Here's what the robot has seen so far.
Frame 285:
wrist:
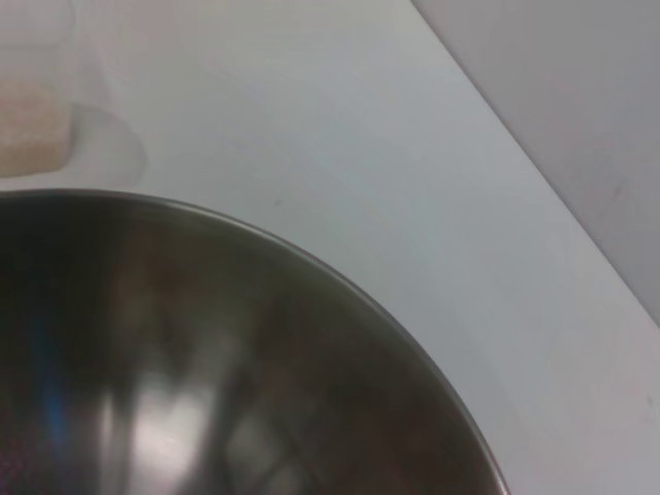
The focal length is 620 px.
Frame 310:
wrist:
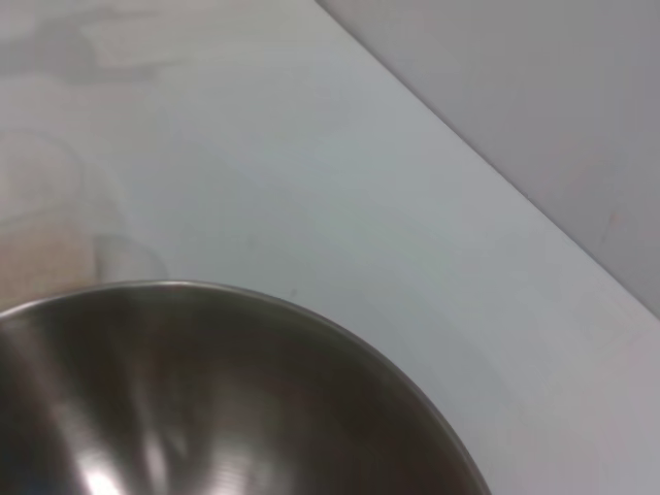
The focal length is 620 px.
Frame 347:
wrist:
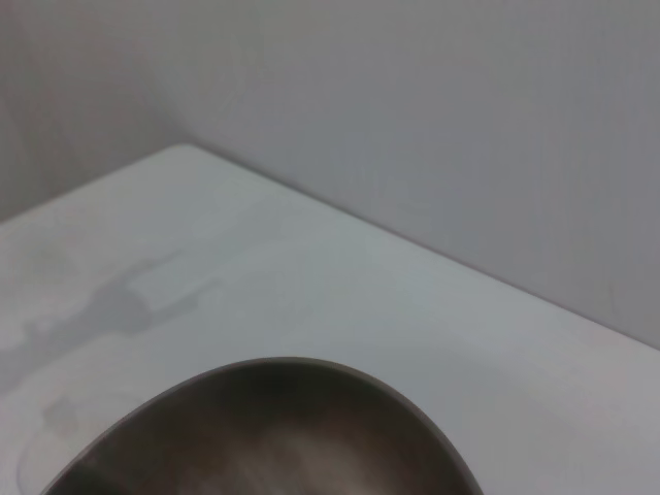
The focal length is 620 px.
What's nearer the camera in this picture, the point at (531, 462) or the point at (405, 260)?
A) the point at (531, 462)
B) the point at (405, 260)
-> A
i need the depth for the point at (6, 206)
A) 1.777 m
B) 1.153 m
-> B
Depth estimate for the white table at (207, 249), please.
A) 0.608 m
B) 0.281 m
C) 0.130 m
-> A
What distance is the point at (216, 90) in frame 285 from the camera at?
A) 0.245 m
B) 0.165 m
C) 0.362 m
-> C
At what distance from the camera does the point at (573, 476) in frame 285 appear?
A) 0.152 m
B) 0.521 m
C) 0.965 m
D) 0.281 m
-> D
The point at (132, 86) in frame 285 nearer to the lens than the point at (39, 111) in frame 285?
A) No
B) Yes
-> A
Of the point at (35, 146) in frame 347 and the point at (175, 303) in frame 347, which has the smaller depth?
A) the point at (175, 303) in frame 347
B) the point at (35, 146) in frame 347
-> A
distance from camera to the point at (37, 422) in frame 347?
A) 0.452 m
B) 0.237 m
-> A
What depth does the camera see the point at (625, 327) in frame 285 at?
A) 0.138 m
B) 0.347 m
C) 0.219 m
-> B
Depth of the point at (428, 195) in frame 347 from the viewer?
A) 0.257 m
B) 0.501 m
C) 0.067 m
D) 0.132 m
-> B
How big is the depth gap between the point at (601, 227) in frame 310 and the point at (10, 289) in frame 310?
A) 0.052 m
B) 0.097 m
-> B
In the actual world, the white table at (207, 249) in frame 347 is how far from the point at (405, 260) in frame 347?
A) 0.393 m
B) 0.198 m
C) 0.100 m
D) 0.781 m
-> B
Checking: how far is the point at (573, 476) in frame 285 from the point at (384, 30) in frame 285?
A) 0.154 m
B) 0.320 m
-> B
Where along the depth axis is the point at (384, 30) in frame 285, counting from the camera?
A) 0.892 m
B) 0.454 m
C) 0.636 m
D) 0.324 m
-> B
